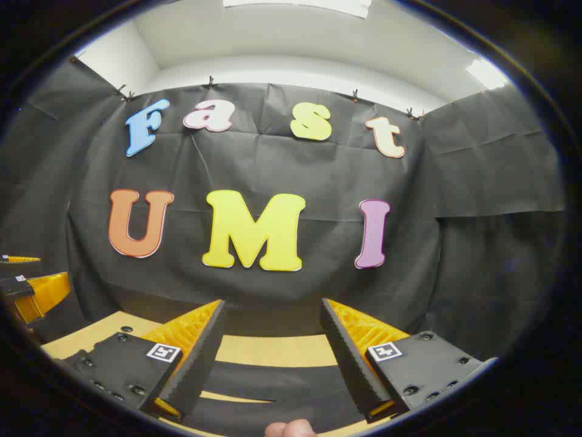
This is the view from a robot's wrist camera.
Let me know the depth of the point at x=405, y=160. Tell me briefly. The depth is 86.8 centimeters.
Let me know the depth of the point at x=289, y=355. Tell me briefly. The depth is 52.0 centimeters.
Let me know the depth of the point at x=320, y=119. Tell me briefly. The depth is 83.3 centimeters.
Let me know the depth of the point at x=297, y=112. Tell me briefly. The depth is 81.8 centimeters.
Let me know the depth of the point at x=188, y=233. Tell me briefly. The depth is 60.7 centimeters.
